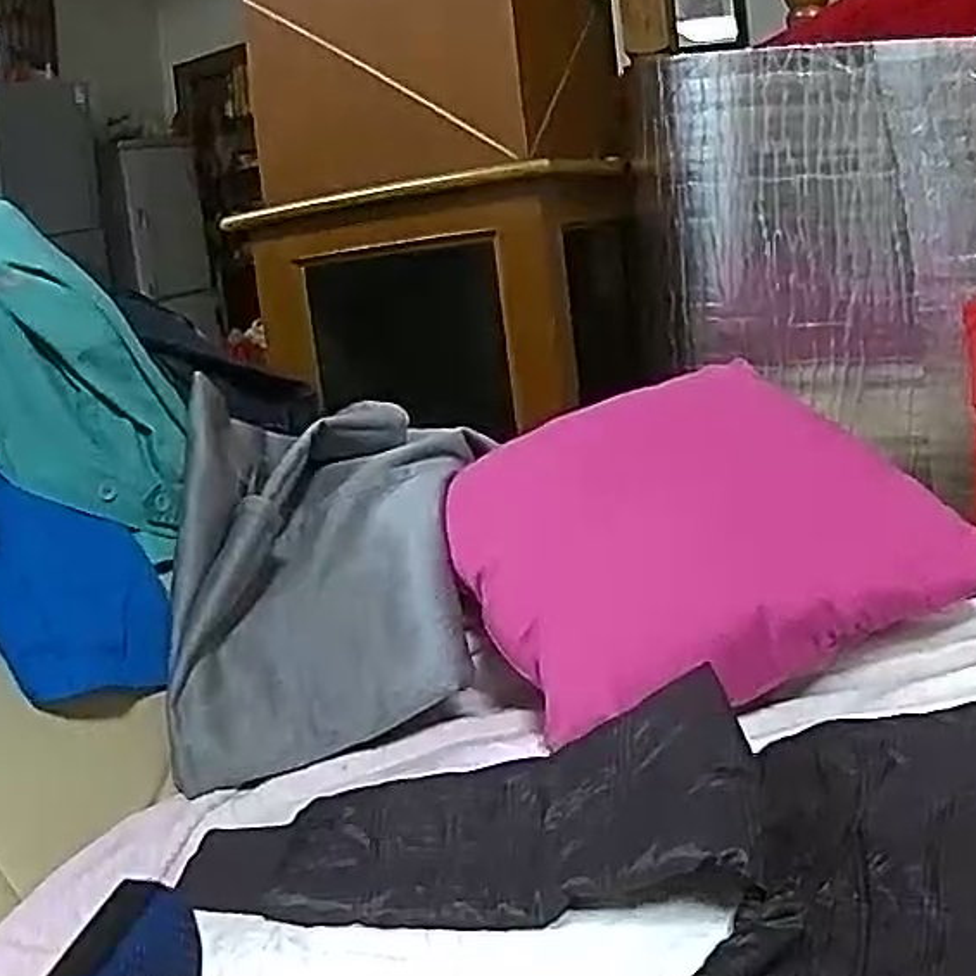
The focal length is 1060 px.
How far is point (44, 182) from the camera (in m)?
3.648
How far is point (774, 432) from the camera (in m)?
0.905
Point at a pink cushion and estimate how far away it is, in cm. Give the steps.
Pixel: (657, 532)
Edge pixels: (489, 637), (880, 454)
Apparent size = sqrt((880 - 489)^2 + (637 - 454)^2) = 432 px
True size: about 36.2 cm
Distance from the camera = focal length * true size / apparent size = 1060 * 36.2 / 432 = 88.8 cm
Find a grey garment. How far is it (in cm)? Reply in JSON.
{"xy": [320, 626], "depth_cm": 85.4}
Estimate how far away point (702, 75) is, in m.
1.184
